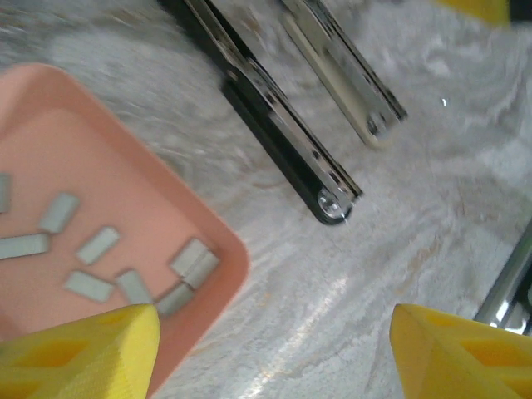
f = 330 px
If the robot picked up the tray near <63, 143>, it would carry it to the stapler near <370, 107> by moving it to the right in the frame.
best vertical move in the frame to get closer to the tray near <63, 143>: up
